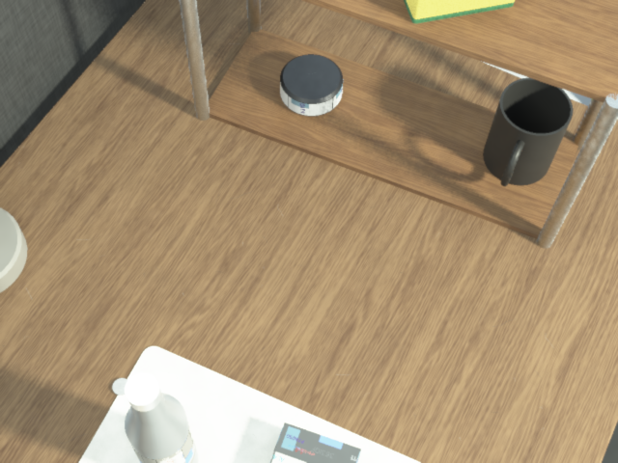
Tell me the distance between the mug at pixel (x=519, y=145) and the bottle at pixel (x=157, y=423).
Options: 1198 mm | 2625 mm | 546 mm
546 mm
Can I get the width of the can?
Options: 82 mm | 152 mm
82 mm
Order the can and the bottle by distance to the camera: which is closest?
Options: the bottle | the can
the bottle
